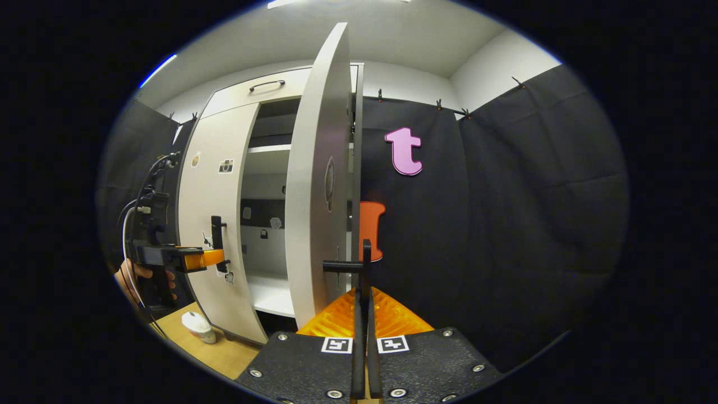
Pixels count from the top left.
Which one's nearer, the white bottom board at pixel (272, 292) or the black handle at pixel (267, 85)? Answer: black handle
